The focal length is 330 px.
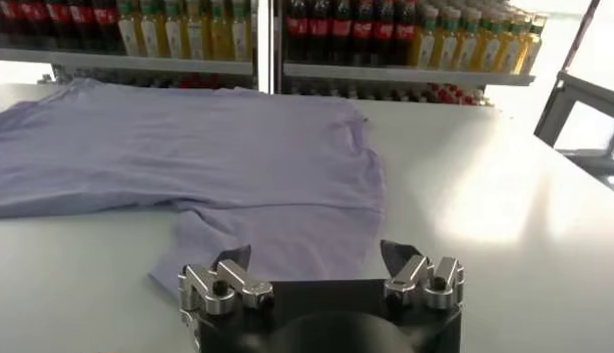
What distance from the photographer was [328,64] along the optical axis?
110.9 cm

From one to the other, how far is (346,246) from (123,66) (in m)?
1.110

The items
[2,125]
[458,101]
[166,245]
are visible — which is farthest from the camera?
[458,101]

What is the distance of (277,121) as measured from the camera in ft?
1.773

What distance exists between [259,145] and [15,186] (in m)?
0.278

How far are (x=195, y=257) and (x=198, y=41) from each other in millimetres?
980

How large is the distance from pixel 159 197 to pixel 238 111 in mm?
261

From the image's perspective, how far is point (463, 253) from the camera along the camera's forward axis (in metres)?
0.312

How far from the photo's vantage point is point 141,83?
4.339 feet

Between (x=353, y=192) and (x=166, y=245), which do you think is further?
(x=353, y=192)

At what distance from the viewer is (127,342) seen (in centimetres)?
22.4

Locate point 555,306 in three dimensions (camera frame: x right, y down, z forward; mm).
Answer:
(203, 106, 266)

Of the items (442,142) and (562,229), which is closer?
(562,229)

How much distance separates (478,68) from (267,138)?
96.5 centimetres

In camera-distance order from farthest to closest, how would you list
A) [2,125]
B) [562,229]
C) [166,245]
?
[2,125] > [562,229] > [166,245]

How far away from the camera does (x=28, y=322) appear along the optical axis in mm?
233

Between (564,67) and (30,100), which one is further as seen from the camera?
(564,67)

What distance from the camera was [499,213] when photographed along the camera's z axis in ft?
1.211

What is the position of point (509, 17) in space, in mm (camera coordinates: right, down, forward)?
(656, -514, 1066)

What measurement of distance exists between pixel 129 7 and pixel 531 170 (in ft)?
3.848

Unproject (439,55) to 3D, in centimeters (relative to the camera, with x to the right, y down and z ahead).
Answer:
(44.4, -40.4, 110.8)

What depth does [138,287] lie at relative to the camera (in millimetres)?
262

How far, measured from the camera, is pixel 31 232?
307 mm
